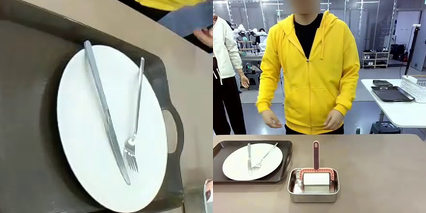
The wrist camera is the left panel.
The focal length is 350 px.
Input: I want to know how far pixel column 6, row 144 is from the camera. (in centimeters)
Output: That's 39.0 centimeters.
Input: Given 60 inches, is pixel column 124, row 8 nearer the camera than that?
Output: yes
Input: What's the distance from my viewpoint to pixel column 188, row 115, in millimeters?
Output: About 760 millimeters from the camera.
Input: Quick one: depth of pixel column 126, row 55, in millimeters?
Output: Close to 590 millimeters.
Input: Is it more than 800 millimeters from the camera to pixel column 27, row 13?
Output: no
